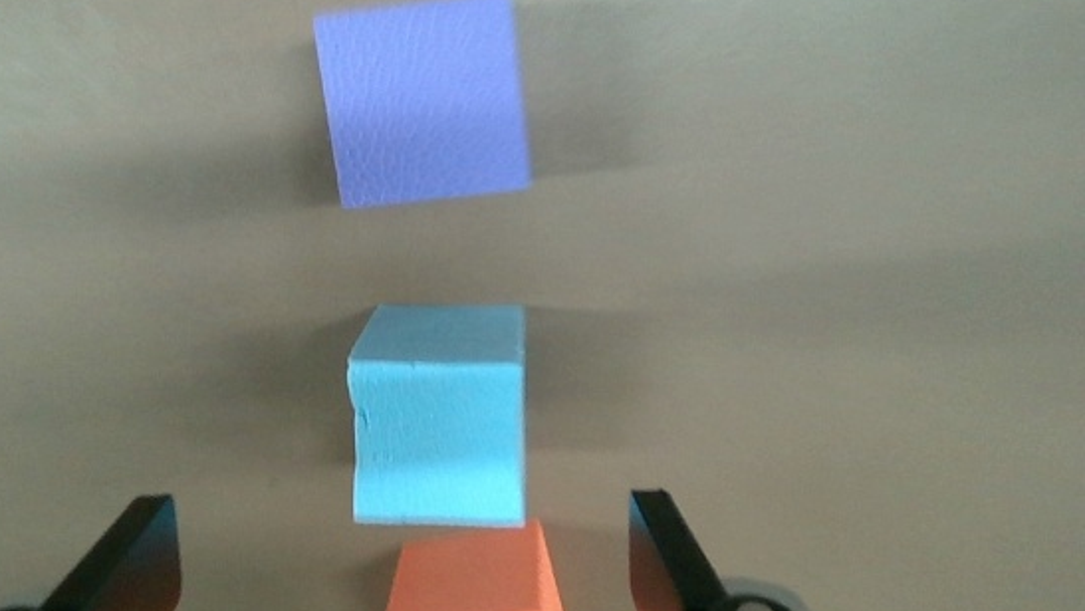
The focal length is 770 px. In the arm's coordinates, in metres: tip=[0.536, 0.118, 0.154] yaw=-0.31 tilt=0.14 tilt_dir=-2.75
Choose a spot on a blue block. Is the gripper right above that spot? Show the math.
Blue block: pixel (435, 371)
Where the gripper would land: (452, 343)
Gap right in the picture ≈ -0.004 m
Gap up in the picture ≈ -0.006 m
Picture right, in the arm's axes = (cos(yaw), sin(yaw)) = (cos(-0.31), sin(-0.31)) = (0.952, -0.305)
Picture up, in the arm's axes = (-sin(yaw), cos(yaw)) = (0.305, 0.952)
Move = gap right × picture right + gap up × picture up = -0.004 × (0.952, -0.305) + (-0.006) × (0.305, 0.952) = (-0.006, -0.004) m
New position = tip + move = (0.536, 0.118) + (-0.006, -0.004) = (0.530, 0.114) m
Length of the move = √((-0.006)² + (-0.004)²) = 0.007 m
Lined up (within 0.02 m)? 0.007 < 0.02, so yes
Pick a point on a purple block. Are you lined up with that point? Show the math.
Purple block: pixel (421, 76)
Where the gripper would land: (452, 343)
Gap right in the picture ≈ -0.007 m
Gap up in the picture ≈ 0.089 m
Picture right, in the arm's axes = (cos(yaw), sin(yaw)) = (cos(-0.31), sin(-0.31)) = (0.952, -0.305)
Picture up, in the arm's axes = (-sin(yaw), cos(yaw)) = (0.305, 0.952)
Move = gap right × picture right + gap up × picture up = -0.007 × (0.952, -0.305) + 0.089 × (0.305, 0.952) = (0.020, 0.087) m
New position = tip + move = (0.536, 0.118) + (0.020, 0.087) = (0.556, 0.205) m
Length of the move = √(0.020² + 0.087²) = 0.089 m
Lined up (within 0.02 m)? 0.089 ≥ 0.02, so no
